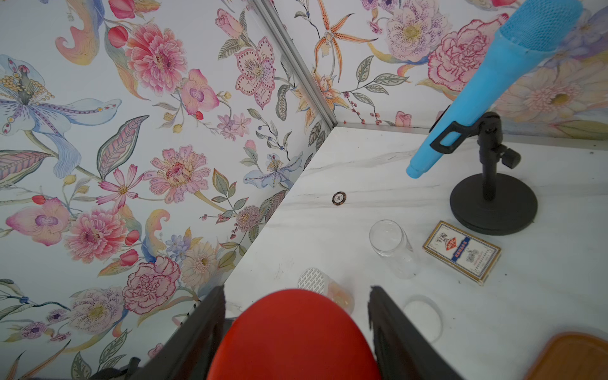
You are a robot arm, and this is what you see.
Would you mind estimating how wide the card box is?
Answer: Best guess: 59 mm.
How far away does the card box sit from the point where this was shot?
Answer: The camera is 347 mm from the card box.
